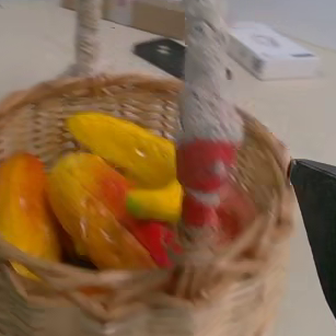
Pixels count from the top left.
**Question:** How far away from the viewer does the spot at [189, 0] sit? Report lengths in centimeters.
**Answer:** 13.5 centimeters

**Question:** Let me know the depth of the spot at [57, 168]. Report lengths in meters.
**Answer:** 0.255 meters

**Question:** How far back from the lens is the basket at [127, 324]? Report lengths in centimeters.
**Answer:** 16.3 centimeters

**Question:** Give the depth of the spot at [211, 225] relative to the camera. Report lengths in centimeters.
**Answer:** 15.4 centimeters

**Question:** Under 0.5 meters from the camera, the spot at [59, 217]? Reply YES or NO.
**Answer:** YES

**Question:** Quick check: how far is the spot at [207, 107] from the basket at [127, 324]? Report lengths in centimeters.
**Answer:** 8.6 centimeters

